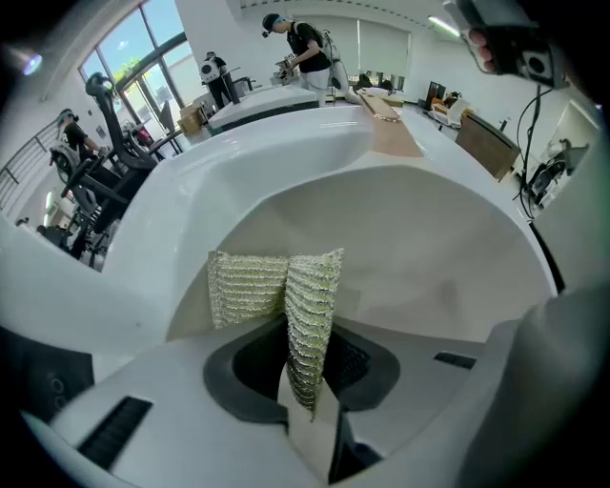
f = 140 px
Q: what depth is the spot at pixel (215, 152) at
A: 16.8 cm.
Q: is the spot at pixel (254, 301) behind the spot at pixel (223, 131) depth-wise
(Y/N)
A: N.
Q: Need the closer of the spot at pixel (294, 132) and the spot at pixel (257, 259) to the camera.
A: The spot at pixel (257, 259).
